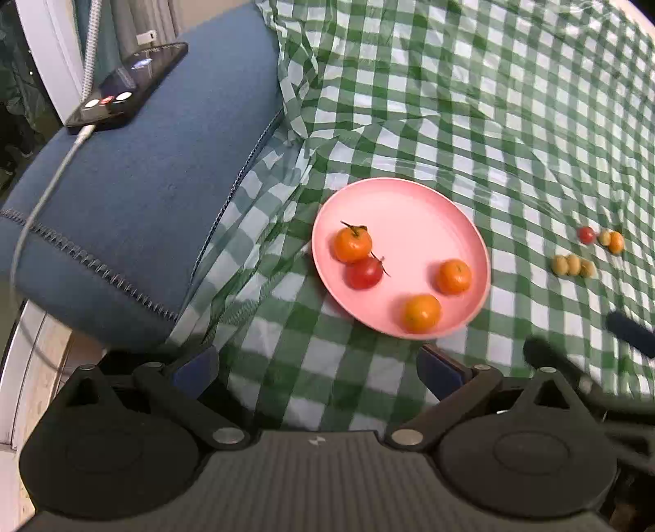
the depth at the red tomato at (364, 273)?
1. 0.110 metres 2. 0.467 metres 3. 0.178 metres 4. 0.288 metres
4.
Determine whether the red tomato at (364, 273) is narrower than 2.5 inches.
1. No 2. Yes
2.
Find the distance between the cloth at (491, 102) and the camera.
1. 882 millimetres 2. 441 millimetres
2.
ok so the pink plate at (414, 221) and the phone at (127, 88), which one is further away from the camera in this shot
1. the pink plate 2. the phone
1.
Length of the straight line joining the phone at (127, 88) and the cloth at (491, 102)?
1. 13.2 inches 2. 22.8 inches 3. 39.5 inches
2.
